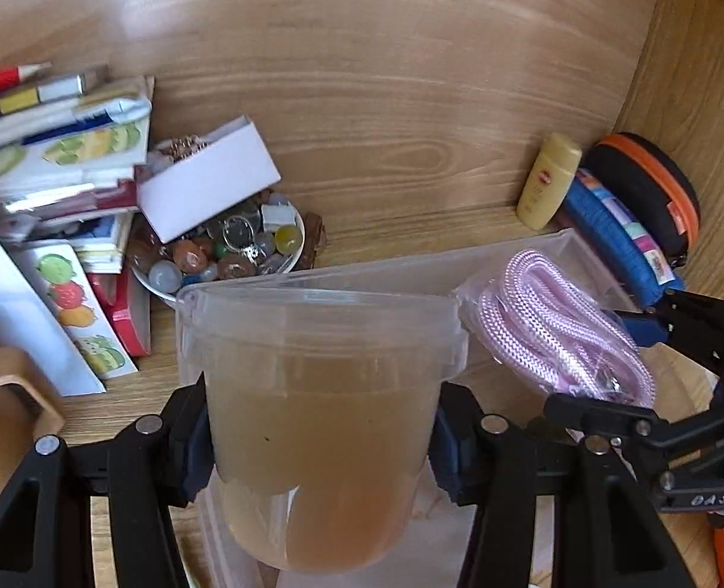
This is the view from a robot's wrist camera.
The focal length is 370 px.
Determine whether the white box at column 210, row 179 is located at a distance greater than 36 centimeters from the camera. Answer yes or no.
no
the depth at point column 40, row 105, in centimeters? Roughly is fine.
approximately 10 centimeters
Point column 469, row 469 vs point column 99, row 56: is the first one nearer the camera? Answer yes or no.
yes
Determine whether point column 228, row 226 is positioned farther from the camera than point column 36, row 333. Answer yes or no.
yes
